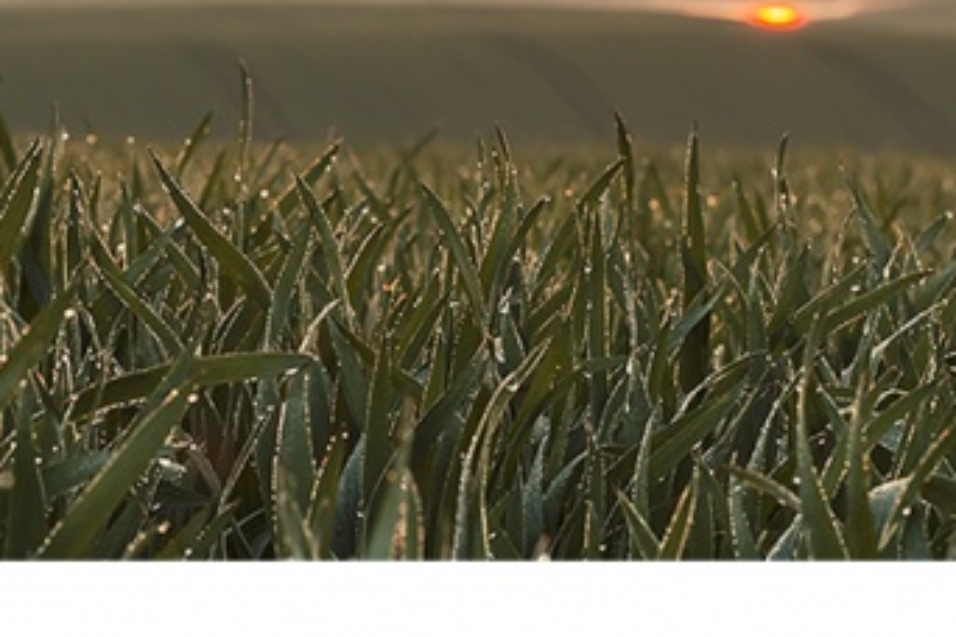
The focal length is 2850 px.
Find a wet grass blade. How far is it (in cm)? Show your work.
Position in the image: (121, 467)
Edges: (57, 557), (191, 361)
Span in pixels = √((191 - 57)² + (557 - 361)²) = 237 px
Actual span ≈ 13.0 cm
Distance = focal length × actual span / span in pixels = 2850 × 13.0 / 237 = 156.3 cm
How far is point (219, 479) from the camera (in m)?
1.75
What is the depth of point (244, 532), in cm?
173.9
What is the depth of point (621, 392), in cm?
186.8
